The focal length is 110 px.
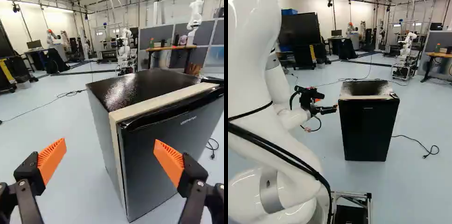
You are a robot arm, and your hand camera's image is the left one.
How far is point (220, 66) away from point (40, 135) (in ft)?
13.909

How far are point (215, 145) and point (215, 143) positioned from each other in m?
0.039

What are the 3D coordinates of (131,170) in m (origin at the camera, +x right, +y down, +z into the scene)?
(0.066, 0.199, 0.374)

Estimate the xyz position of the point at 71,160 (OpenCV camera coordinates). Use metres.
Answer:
(-0.418, 0.506, 1.131)

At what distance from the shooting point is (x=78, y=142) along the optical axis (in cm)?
134.9

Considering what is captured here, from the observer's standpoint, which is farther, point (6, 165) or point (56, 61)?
point (56, 61)

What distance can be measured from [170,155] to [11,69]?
5.238m

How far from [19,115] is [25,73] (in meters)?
2.492

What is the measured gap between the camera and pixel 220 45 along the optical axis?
8.616 feet

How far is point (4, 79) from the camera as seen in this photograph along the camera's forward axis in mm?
3327

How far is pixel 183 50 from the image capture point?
2.879 metres

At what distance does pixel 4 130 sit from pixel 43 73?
489.0 cm

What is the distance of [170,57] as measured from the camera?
3.069 m

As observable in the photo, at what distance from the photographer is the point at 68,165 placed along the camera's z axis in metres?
1.087

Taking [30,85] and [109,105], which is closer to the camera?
[109,105]

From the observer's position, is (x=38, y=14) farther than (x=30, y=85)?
Yes

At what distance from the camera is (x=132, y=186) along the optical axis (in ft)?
1.436

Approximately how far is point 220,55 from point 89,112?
135.82 inches

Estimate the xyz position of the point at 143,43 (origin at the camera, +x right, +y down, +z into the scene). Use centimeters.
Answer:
(88.7, -189.5, 316.2)

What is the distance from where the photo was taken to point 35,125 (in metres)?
1.762

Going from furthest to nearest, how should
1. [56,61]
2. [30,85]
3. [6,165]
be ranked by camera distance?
1. [56,61]
2. [30,85]
3. [6,165]

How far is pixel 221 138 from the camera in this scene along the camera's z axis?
1181 mm

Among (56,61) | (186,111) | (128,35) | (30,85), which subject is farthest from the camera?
(56,61)
